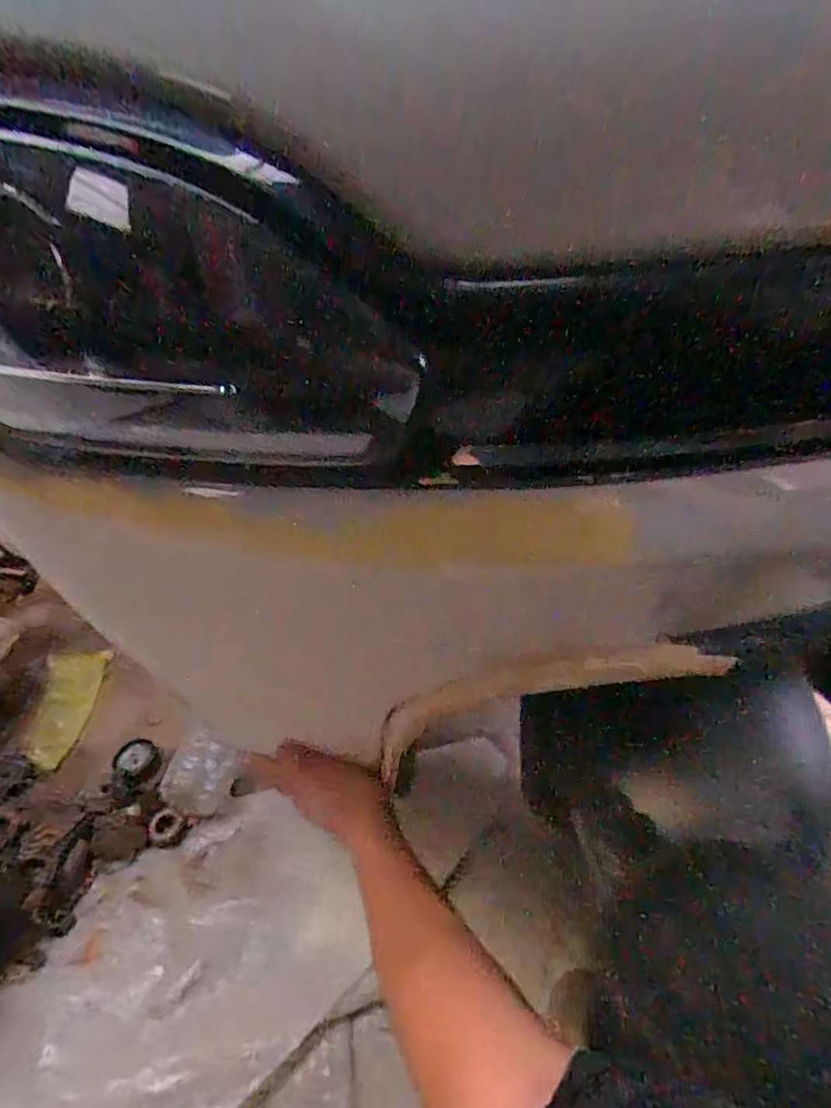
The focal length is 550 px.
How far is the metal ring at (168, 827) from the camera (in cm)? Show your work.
Edge pixels: (147, 826), (188, 826)
Physical span ≈ 6.4 cm
Span in pixels = 188 - 147 = 41 px
Depth = focal length × physical span / span in pixels = 550 × 6.4 / 41 = 85.9 cm
